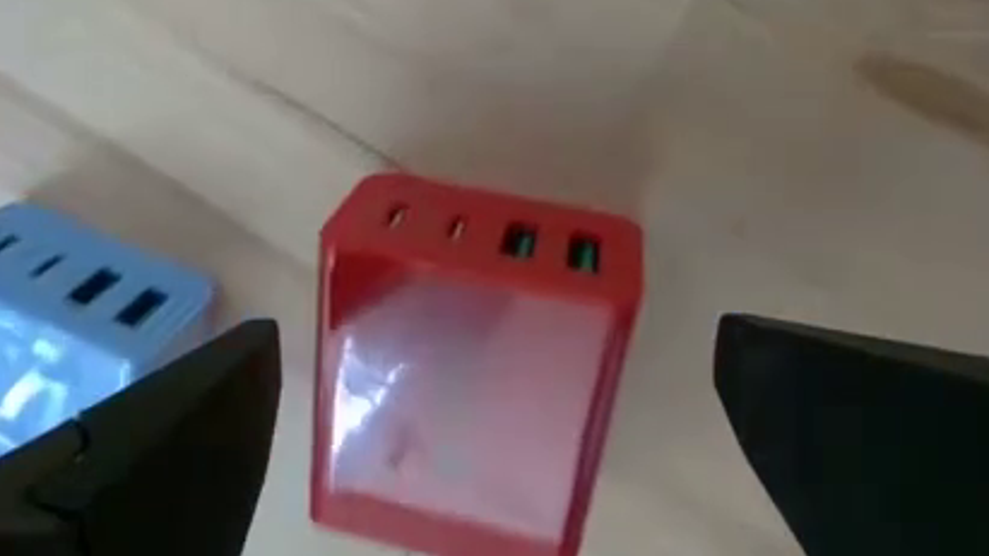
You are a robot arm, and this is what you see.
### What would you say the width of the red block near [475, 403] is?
~4.4 cm

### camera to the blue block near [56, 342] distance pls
~13.0 cm

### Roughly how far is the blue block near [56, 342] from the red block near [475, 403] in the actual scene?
~7.1 cm

